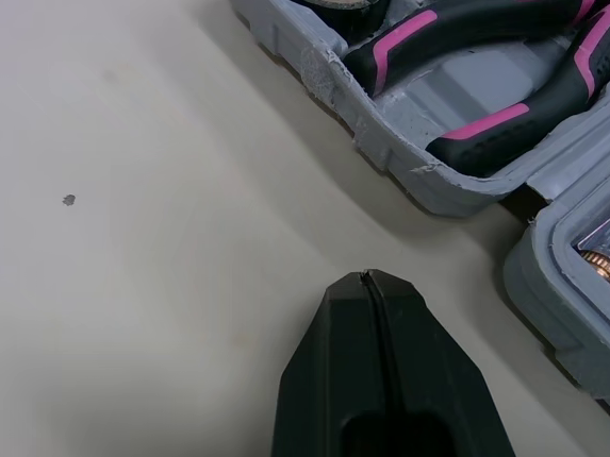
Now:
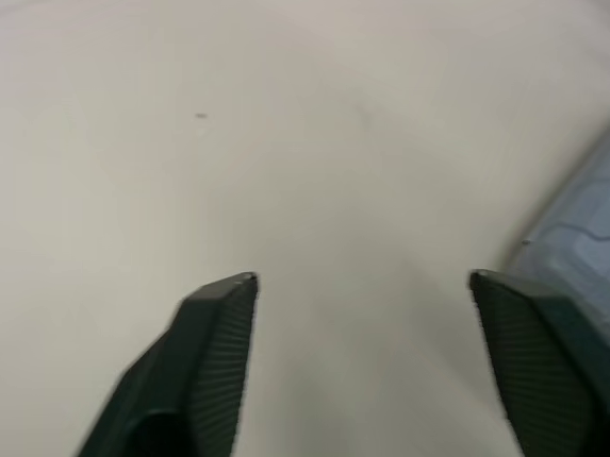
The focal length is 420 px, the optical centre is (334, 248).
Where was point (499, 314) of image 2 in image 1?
on the gripper
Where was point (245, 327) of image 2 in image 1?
on the gripper
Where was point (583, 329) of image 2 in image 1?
on the gripper
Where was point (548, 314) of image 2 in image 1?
on the gripper
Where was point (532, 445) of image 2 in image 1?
on the gripper
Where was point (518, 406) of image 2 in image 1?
on the gripper
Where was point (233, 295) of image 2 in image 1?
on the gripper
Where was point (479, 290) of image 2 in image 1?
on the gripper
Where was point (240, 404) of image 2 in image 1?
on the gripper
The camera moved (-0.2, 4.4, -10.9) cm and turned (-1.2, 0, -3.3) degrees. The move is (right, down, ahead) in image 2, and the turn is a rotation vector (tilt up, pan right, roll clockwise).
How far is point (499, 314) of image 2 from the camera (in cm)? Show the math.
In image 1: it moves with the camera, so can't triangulate
Depth ≈ 8.5 cm
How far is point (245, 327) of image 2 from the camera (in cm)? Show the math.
In image 1: it moves with the camera, so can't triangulate
Depth ≈ 8.8 cm
